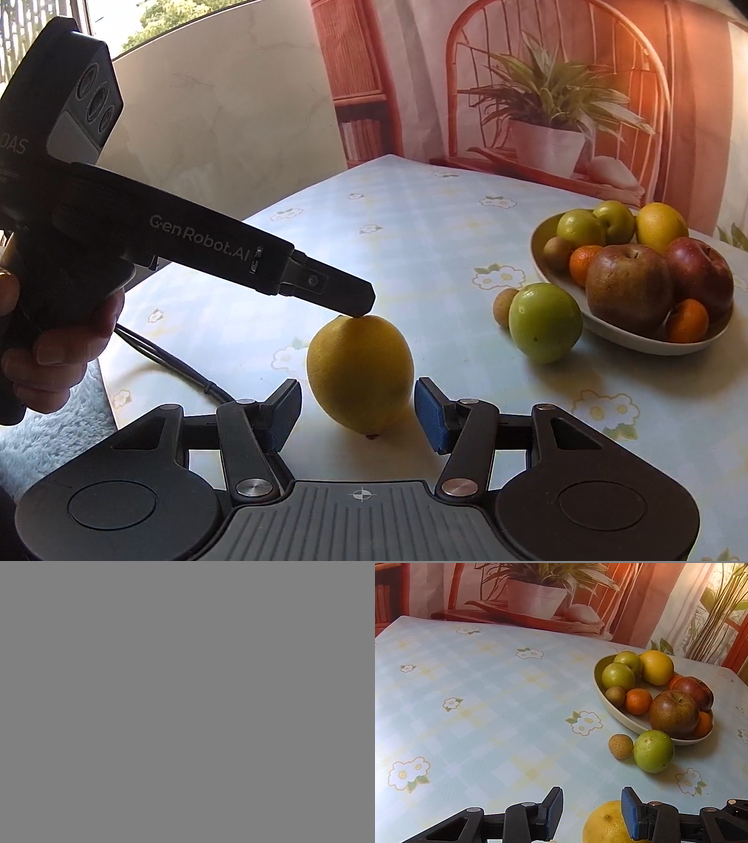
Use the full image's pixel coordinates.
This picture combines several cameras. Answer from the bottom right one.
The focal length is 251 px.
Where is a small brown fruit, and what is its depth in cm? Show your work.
Location: (621, 746)
Opposite edges: (620, 734), (620, 760)
Apparent size = 760 - 734 = 26 px
Real size ≈ 2.8 cm
Depth = focal length · real size / apparent size = 251 · 2.8 / 26 = 27.0 cm
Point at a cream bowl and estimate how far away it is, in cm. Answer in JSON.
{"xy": [597, 675], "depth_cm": 33.2}
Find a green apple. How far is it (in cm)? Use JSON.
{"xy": [653, 751], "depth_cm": 24.2}
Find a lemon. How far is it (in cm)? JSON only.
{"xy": [609, 830], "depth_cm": 14.4}
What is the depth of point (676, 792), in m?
0.262
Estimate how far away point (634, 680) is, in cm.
33.4
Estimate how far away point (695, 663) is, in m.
0.561
